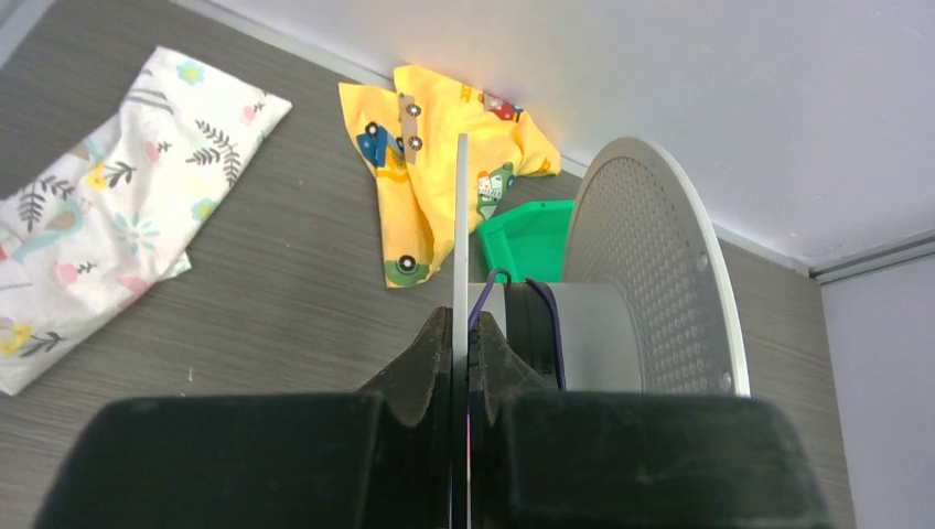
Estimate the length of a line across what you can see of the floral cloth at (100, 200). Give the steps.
Real size ≈ 13.4 cm
Endpoints: (59, 158), (173, 276)
Apparent size = sqrt((173 - 59)^2 + (276 - 158)^2) = 164 px
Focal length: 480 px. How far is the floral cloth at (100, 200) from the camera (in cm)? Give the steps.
Depth = focal length * real size / apparent size = 480 * 13.4 / 164 = 39.2 cm
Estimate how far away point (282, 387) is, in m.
0.43
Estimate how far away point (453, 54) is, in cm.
55.8
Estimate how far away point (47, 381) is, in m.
0.36
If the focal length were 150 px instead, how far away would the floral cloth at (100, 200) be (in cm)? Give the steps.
Depth = focal length * real size / apparent size = 150 * 13.4 / 164 = 12.3 cm
